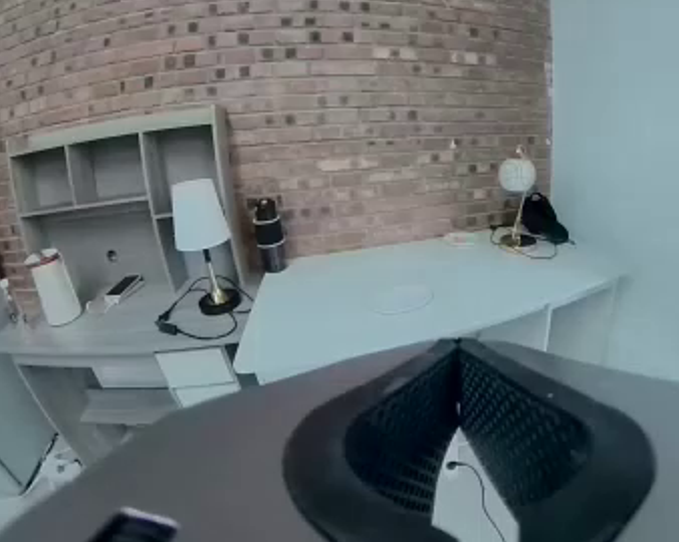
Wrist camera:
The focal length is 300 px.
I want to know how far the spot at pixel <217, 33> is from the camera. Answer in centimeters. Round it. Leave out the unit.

89

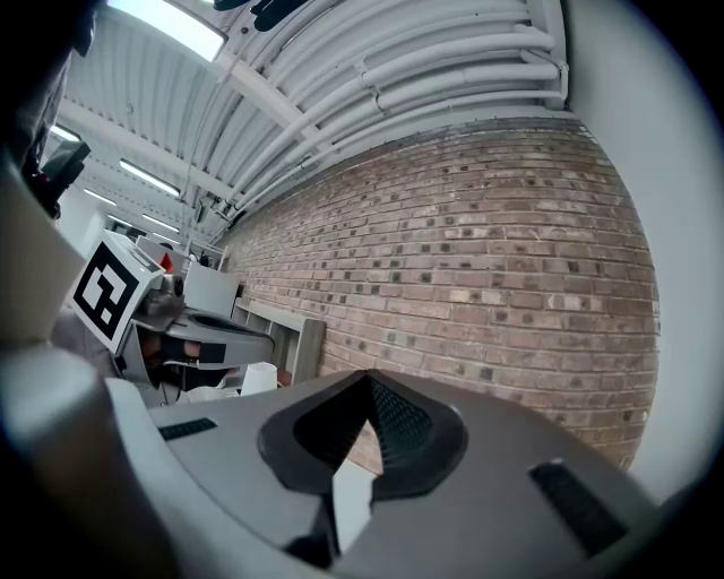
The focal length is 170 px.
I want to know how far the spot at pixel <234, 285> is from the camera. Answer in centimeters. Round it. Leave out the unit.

142

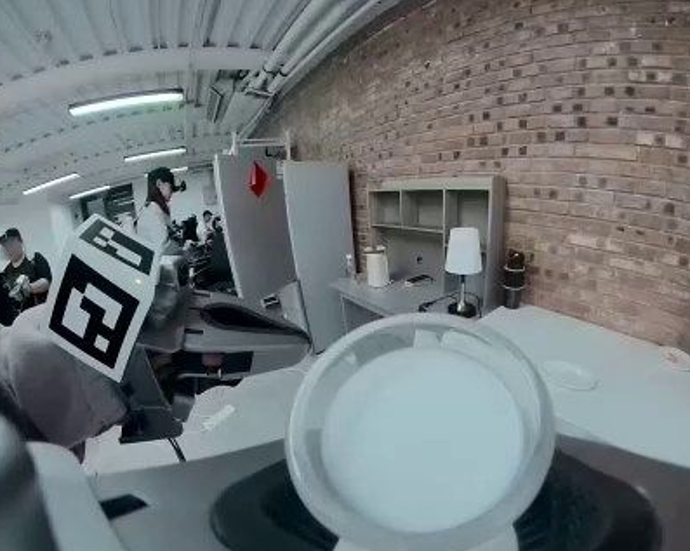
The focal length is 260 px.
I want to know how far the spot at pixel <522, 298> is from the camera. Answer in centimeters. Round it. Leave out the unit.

103

